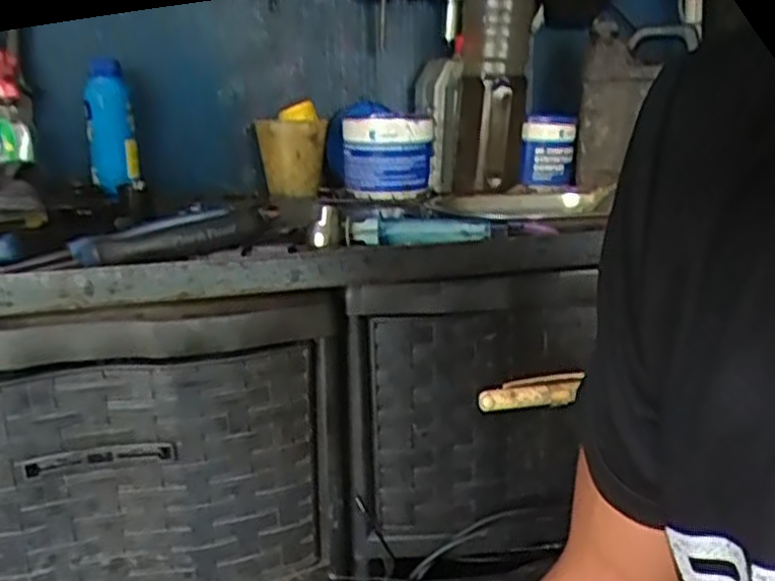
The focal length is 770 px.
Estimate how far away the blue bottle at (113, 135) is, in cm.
83.8
